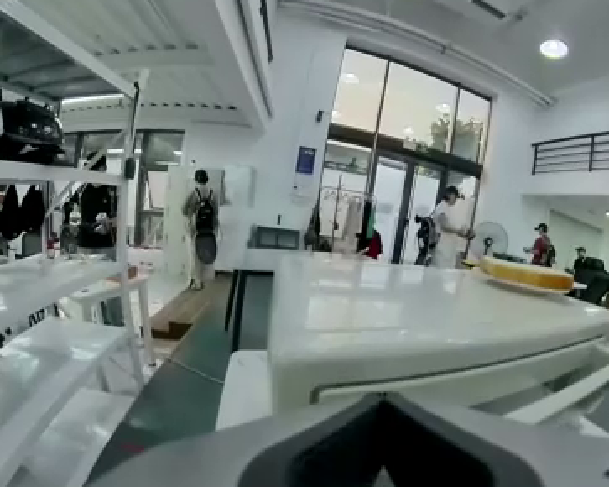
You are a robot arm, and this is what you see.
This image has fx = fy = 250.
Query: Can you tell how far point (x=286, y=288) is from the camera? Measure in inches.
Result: Estimated at 7.8 inches.
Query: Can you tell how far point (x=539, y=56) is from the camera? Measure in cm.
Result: The camera is 297.4 centimeters from point (x=539, y=56).
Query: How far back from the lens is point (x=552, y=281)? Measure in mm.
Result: Its depth is about 218 millimeters.
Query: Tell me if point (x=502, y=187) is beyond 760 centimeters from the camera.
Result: no
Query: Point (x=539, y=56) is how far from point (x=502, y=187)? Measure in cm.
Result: My estimate is 290.9 centimeters.
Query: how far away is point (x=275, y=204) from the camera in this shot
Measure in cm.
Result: About 433.5 centimeters from the camera.
